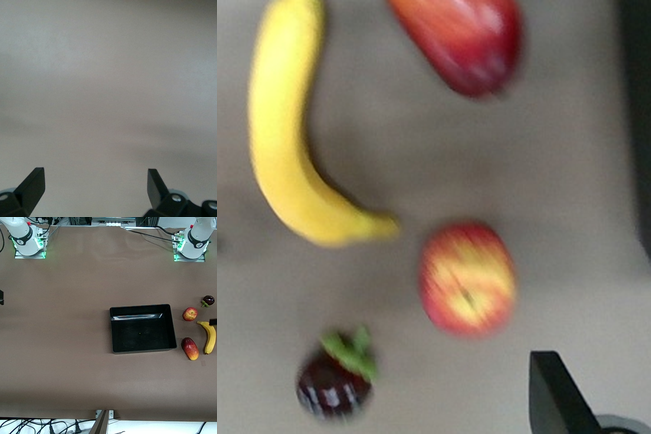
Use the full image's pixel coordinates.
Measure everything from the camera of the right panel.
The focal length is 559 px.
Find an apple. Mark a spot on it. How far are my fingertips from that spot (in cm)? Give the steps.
Where the fingertips would meet: pixel (369, 366), depth ≈ 16.4 cm
Apple: pixel (467, 279), depth ≈ 37.3 cm
Forward = object depth - fingertip depth = 37.3 - 16.4 = 20.9 cm
Right of the fingertips ≈ 5.3 cm
Down from the fingertips ≈ 2.1 cm
Distance = sqrt(forward^2 + right^2 + down^2) = sqrt(20.9^2 + 5.3^2 + 2.1^2) = 21.7 cm
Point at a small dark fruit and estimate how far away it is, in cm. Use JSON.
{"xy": [335, 381], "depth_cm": 42.9}
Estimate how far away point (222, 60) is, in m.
0.375
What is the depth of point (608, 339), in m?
0.474
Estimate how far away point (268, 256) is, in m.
0.438
